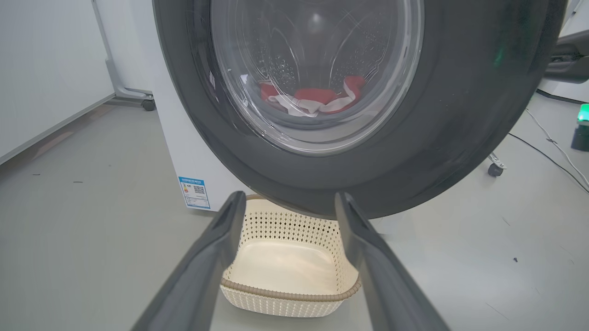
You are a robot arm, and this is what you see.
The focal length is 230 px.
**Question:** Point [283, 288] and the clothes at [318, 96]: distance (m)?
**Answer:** 0.423

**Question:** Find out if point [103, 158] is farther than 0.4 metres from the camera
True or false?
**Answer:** true

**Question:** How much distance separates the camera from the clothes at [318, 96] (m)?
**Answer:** 0.461

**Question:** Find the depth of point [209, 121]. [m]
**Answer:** 0.412

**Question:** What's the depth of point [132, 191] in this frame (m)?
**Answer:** 0.685

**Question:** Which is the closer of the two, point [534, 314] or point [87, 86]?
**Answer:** point [534, 314]

